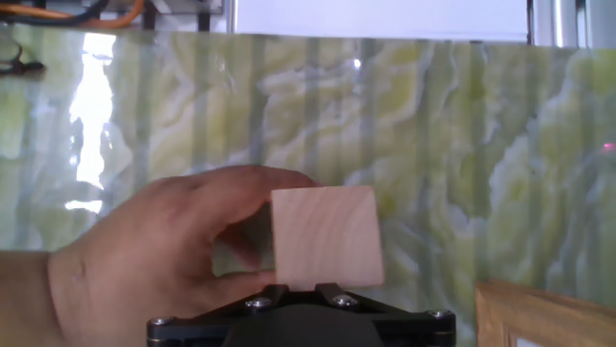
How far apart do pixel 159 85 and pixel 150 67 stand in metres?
0.014

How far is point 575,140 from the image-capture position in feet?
1.029

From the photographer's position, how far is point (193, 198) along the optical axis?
199 millimetres

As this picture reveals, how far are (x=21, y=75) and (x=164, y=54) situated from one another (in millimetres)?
102

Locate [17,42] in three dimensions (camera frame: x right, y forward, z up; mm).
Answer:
(-210, 312, 91)

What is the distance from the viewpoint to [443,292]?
302 millimetres

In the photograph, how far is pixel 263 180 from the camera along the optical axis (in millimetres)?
210

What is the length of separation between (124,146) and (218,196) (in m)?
0.143

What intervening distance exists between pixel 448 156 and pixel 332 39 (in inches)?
4.68

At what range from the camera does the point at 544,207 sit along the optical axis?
0.309m

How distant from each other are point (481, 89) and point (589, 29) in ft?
0.313

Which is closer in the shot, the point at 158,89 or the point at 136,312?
the point at 136,312

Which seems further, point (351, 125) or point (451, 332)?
point (351, 125)

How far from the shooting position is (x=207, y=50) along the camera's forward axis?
1.034 feet

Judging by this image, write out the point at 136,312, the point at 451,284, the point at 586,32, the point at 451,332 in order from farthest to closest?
the point at 586,32 → the point at 451,284 → the point at 136,312 → the point at 451,332

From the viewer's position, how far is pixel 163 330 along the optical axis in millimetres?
112

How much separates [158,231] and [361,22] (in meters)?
0.212

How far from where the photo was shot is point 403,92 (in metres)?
0.315

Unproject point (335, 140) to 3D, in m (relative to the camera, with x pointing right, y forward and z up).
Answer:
(0.017, 0.311, 0.021)

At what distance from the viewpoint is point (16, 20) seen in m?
0.311

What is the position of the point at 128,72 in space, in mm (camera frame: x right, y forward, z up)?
(-131, 313, 69)

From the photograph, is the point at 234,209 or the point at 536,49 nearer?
the point at 234,209

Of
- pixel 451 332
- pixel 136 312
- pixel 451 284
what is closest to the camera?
pixel 451 332
